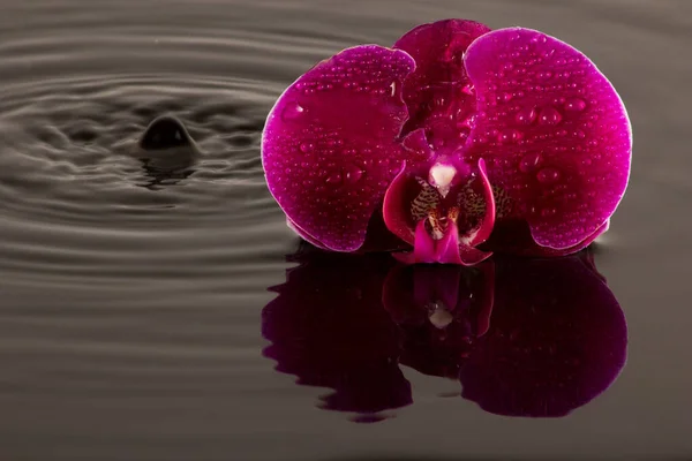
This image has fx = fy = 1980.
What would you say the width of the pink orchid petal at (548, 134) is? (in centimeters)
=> 4.0cm
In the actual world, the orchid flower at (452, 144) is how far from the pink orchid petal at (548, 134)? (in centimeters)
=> 2.4cm
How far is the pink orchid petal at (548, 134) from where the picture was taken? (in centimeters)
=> 48.8cm
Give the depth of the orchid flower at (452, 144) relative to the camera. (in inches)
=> 19.2in
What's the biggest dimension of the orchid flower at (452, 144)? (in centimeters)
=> 9.0cm
